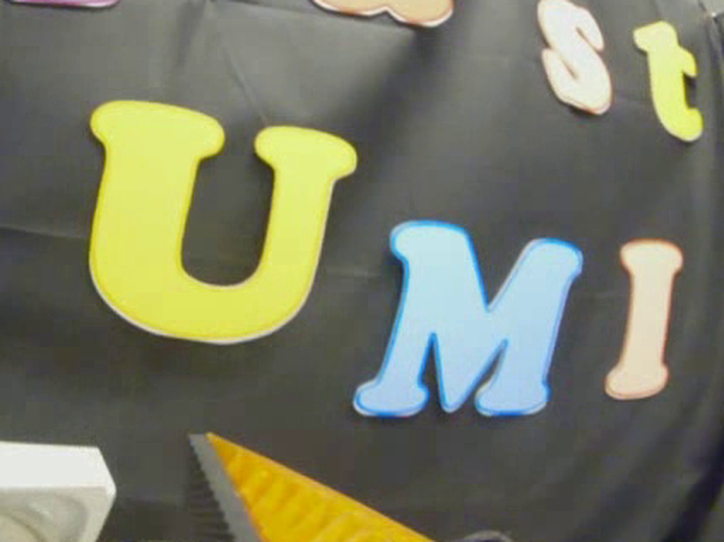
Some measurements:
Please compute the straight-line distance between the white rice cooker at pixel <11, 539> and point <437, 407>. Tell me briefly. Best guess: 64.3 cm.
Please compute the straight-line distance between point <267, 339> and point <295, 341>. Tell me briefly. Best guess: 3.9 cm.
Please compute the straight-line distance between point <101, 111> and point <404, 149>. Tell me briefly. Best guess: 44.4 cm.
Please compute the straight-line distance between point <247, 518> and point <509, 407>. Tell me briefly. Best guess: 80.4 cm.
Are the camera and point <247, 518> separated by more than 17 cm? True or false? False
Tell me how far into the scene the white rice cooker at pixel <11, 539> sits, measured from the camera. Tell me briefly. 29.2 cm, roughly.
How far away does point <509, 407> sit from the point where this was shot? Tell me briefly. 84.1 cm, roughly.
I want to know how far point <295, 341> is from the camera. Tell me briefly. The camera is 75.8 cm from point <295, 341>.
